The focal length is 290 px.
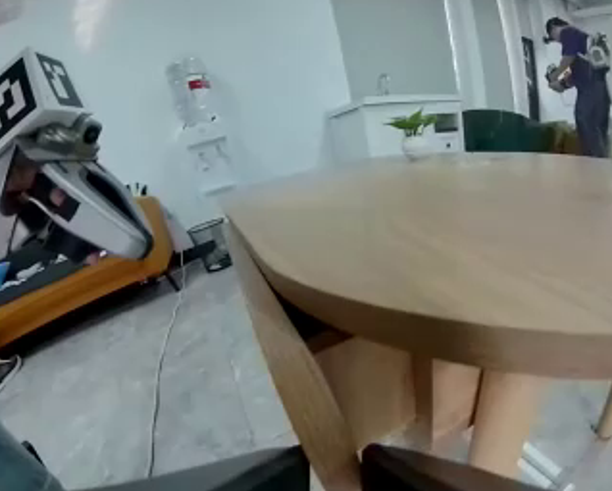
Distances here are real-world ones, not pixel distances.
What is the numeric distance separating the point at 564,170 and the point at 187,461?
801 millimetres

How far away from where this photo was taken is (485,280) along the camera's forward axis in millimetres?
82

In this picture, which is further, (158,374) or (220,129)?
(220,129)

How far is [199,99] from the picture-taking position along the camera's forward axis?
1.765 m

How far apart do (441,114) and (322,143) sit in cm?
95.6

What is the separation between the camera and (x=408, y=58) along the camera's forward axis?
8.446 feet

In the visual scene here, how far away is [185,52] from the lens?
184.4 cm

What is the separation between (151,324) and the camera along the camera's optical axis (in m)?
1.210

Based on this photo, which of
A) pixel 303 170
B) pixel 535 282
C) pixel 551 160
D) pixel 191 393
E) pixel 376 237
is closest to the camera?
pixel 535 282

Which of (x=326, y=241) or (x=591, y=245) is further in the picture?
(x=326, y=241)

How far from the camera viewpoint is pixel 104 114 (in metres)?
1.734

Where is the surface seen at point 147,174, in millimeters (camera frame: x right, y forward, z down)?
(-1071, 1906, -506)

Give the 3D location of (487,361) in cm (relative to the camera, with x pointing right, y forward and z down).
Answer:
(4.9, 6.5, 3.0)

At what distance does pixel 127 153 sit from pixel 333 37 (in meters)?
1.742

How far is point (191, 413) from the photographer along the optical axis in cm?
64.0

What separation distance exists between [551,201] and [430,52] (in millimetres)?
3359

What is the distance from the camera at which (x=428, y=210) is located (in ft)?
0.562

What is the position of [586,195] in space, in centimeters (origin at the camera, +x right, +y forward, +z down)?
(18.3, 14.7, -4.3)

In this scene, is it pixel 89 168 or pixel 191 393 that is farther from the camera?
pixel 191 393

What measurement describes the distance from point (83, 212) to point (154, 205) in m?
1.824

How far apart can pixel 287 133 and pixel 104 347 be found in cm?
181.9

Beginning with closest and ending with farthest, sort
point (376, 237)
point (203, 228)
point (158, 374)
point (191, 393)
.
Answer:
point (376, 237) → point (191, 393) → point (158, 374) → point (203, 228)

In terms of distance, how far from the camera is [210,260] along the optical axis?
1744 millimetres
